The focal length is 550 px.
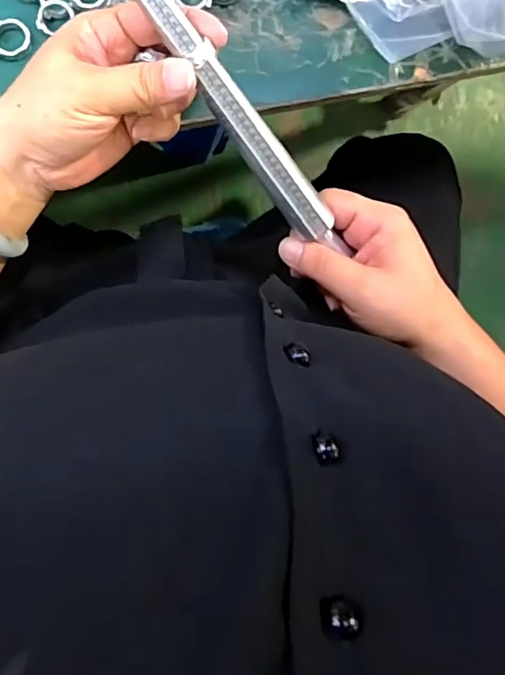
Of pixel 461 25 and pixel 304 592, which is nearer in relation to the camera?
pixel 304 592

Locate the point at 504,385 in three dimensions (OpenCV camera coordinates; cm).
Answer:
(14.0, 2.1, 33.2)

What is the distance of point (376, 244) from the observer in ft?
1.011

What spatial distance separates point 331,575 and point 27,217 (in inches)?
8.23

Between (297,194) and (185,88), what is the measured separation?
0.087 m

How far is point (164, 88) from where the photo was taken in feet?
0.753

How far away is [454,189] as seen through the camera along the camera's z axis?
58.9cm

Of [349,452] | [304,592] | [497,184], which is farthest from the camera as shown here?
[497,184]

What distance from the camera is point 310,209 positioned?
0.294 m

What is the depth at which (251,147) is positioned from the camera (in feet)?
0.867

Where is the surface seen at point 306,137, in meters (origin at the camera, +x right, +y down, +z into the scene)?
(0.110, -0.405, 1.044)

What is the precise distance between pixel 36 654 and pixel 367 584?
9.4cm

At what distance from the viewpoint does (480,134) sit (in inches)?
43.00

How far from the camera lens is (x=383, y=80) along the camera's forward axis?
325 mm

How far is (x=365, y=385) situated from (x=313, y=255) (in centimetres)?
10.1

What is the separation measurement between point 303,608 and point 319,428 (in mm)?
54

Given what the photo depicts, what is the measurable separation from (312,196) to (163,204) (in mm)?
733

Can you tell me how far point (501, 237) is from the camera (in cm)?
116.0

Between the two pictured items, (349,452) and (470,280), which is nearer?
(349,452)

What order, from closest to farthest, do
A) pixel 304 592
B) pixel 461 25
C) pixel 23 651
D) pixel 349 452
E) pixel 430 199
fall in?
pixel 23 651
pixel 304 592
pixel 349 452
pixel 461 25
pixel 430 199

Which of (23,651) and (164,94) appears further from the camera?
(164,94)

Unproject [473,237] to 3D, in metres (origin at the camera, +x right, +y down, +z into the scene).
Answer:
(0.457, -0.219, 1.156)

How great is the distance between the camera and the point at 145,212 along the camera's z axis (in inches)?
38.95
